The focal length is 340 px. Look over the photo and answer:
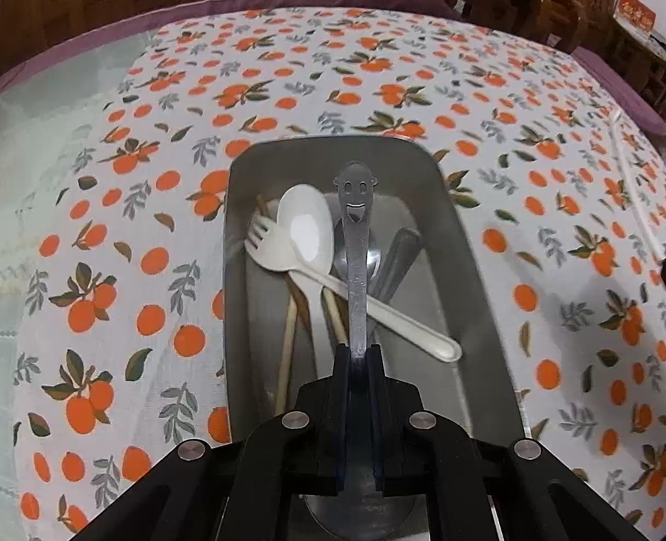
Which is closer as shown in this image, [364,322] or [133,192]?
[364,322]

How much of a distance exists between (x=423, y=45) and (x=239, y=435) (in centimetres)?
50.2

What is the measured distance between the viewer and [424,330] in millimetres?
185

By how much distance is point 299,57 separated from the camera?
346mm

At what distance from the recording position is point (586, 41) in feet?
2.937

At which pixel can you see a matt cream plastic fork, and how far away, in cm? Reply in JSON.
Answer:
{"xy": [272, 249], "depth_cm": 18.8}

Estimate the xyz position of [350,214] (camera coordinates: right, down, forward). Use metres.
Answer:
(0.008, -0.026, 0.152)

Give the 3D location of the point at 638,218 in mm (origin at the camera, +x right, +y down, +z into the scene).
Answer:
(350, -61, 265)

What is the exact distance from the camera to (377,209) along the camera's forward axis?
23.3 centimetres

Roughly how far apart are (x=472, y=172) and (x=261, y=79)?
0.783 ft

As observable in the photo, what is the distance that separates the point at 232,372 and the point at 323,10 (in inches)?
22.60

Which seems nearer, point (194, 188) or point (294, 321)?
point (294, 321)

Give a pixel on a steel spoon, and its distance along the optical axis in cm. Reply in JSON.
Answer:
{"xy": [357, 249], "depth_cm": 14.7}

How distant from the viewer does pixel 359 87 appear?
317mm

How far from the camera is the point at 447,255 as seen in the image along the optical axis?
18.9cm

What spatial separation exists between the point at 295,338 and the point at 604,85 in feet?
3.726

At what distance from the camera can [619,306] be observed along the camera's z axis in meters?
0.209

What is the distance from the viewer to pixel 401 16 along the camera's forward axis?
455 mm

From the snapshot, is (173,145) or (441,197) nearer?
(441,197)

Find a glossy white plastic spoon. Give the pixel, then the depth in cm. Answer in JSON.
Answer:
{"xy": [305, 233], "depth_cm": 19.0}
